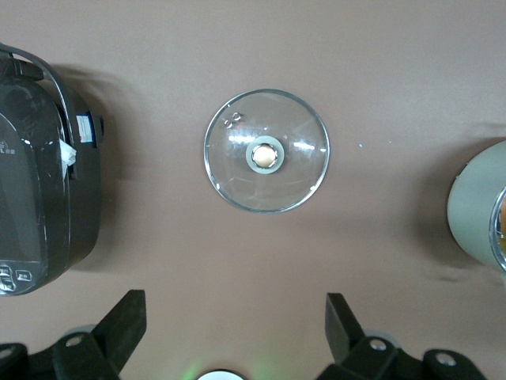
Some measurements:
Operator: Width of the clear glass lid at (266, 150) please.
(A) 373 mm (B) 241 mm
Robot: B
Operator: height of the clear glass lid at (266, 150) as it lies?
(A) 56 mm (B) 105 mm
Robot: A
